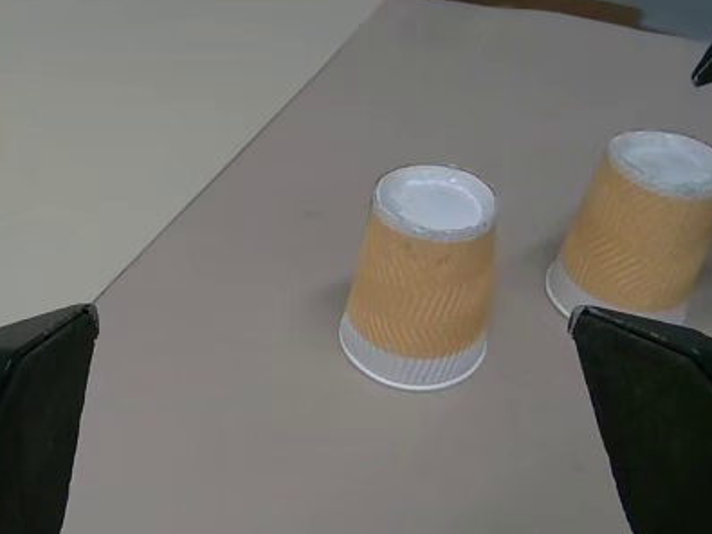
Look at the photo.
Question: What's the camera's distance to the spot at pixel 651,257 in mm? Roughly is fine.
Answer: 340 mm or so.

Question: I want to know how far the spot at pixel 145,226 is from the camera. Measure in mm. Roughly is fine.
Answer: Approximately 409 mm.

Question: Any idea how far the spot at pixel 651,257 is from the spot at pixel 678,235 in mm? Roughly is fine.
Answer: Roughly 14 mm in a straight line.

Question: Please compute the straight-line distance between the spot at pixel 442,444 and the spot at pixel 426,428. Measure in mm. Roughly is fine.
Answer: Close to 10 mm.

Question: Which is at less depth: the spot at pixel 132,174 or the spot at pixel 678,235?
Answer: The spot at pixel 678,235 is the nearer one.

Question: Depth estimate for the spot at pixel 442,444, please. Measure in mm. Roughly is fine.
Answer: About 303 mm.

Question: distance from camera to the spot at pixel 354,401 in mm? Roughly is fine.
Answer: Somewhere near 318 mm.

